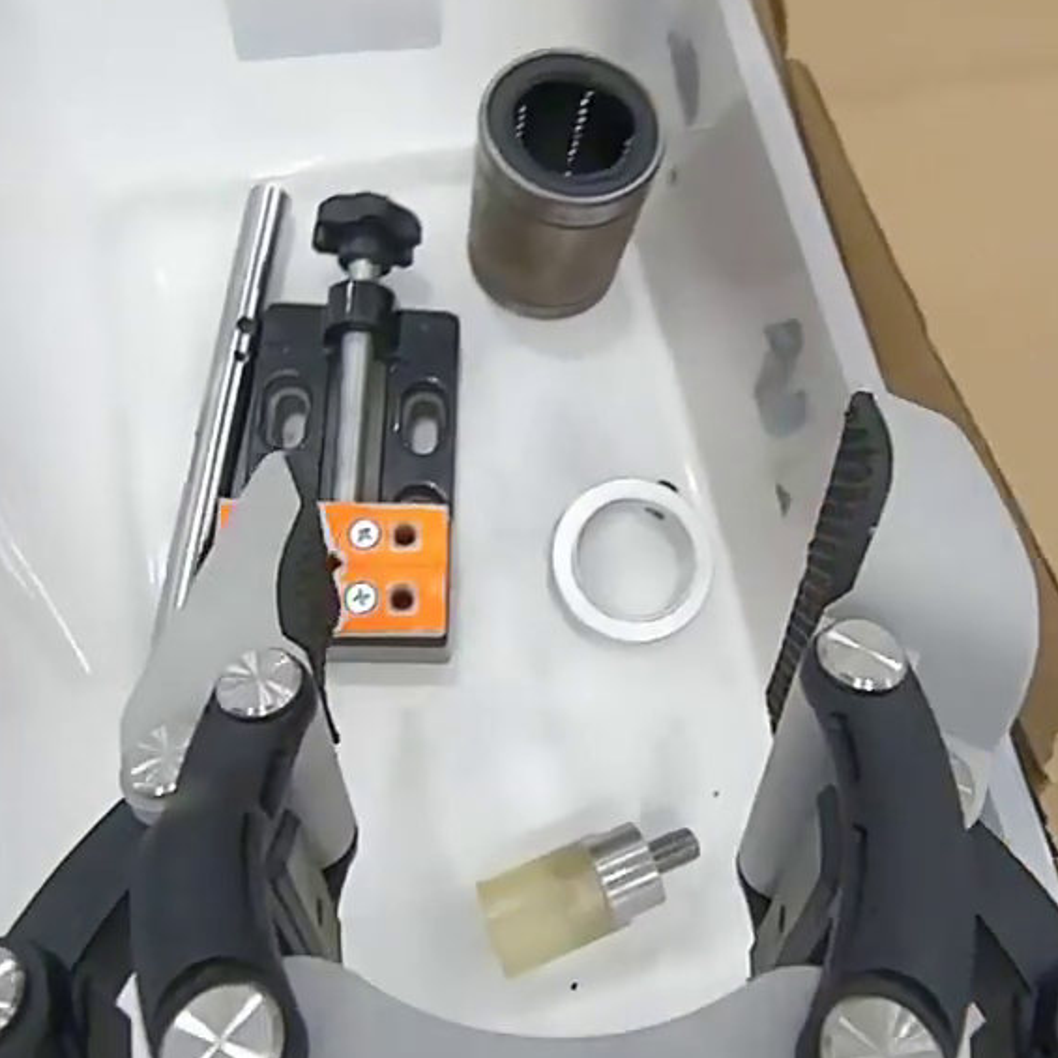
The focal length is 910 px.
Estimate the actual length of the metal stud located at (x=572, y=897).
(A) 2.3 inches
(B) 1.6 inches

(A) 2.3 inches

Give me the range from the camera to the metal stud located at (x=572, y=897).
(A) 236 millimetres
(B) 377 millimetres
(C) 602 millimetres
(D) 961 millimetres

(A) 236 millimetres

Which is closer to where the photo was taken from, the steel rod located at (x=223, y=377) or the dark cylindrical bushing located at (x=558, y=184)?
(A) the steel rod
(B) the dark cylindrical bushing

(B) the dark cylindrical bushing

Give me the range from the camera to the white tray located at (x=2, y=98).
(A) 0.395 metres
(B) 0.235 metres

(B) 0.235 metres

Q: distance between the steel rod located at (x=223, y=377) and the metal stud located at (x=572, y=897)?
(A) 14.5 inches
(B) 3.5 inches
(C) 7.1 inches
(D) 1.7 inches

(C) 7.1 inches

